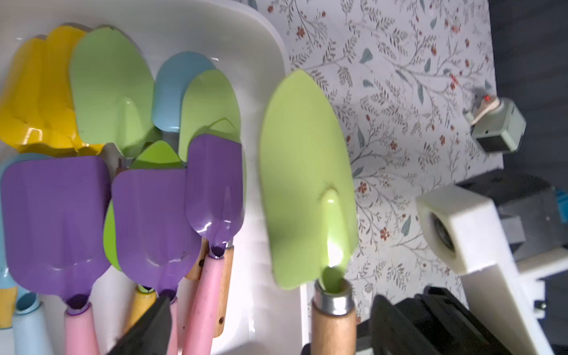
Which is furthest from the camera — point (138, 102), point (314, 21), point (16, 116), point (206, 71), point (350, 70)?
point (350, 70)

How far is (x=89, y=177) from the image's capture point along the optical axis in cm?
19.2

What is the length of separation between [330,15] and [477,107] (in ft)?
1.24

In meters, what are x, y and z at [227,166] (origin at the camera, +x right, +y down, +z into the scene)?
(-0.053, -0.010, 0.246)

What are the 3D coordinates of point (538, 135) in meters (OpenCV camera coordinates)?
(0.516, -0.082, 0.574)

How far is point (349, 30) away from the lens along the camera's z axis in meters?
0.38

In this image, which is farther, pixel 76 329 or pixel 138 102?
pixel 138 102

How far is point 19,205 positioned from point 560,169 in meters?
0.80

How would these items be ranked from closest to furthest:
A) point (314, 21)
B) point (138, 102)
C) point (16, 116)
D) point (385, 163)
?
point (16, 116) → point (138, 102) → point (314, 21) → point (385, 163)

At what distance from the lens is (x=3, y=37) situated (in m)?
0.19

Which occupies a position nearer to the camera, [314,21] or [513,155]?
[314,21]

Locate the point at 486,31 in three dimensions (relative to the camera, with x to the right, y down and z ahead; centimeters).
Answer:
(42.6, -29.0, 57.5)

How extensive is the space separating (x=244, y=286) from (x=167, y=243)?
0.11 metres

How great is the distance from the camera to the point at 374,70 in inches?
15.97

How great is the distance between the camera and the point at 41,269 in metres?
0.17

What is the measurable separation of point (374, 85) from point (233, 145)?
0.26m

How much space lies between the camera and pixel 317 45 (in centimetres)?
35.2

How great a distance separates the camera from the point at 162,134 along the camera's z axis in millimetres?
246

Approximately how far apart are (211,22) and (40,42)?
0.14m

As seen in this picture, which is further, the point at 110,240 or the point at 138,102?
the point at 138,102

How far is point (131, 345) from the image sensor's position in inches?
2.86

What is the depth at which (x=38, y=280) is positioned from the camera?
17.1cm

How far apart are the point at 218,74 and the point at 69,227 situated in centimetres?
17.5
